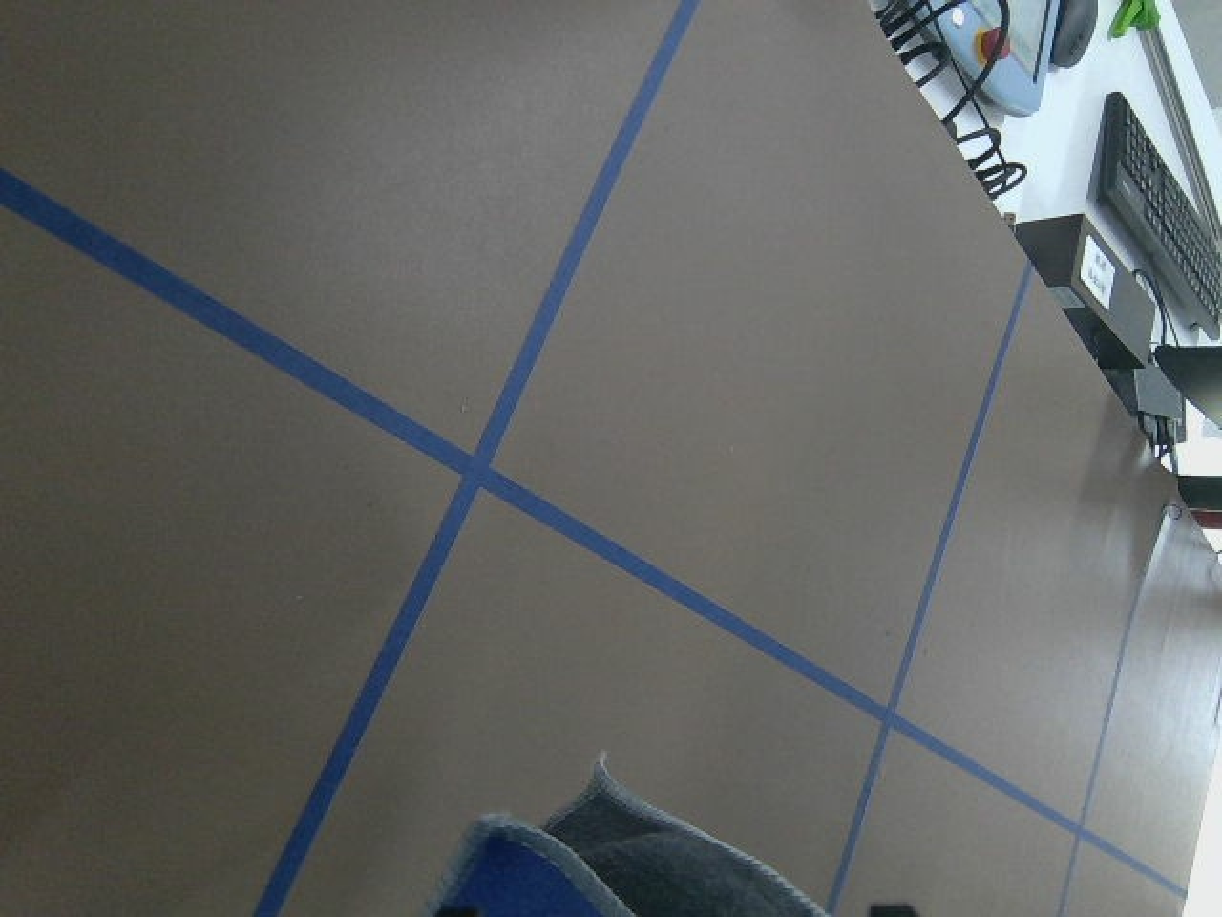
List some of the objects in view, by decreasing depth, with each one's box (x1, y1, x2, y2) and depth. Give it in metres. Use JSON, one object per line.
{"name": "black keyboard", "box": [1098, 92, 1222, 338], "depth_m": 1.087}
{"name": "blue white plastic device", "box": [938, 0, 1060, 117], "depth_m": 0.868}

